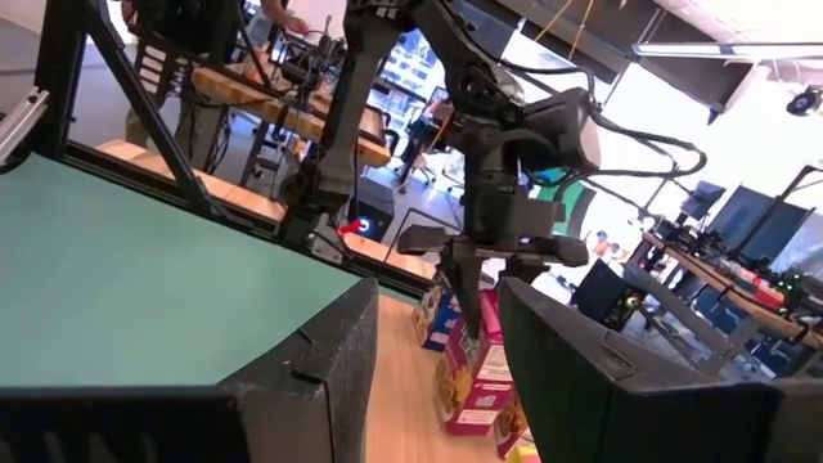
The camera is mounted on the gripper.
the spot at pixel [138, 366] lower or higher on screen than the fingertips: Lower.
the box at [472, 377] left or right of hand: Right.
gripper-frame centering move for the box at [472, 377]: 48 mm right / 215 mm down.
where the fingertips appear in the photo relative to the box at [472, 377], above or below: Above.
